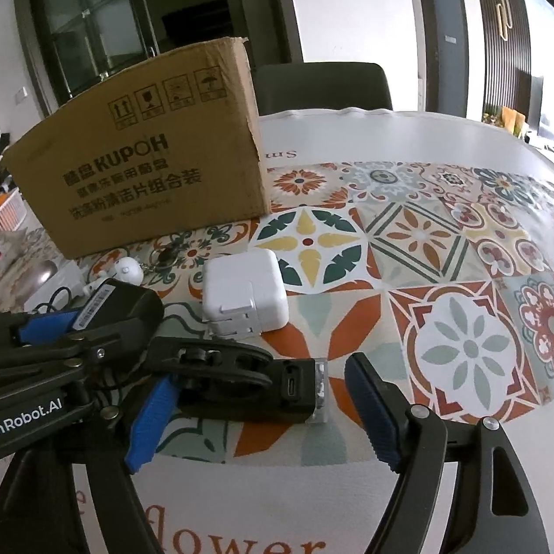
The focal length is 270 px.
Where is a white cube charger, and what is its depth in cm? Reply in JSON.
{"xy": [244, 292], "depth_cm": 13.6}
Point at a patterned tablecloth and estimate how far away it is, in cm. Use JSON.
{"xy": [456, 257], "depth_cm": 16.1}
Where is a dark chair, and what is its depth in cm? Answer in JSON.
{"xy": [320, 87], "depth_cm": 55.9}
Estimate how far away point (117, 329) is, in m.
0.120
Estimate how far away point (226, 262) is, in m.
0.152
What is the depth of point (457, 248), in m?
0.166
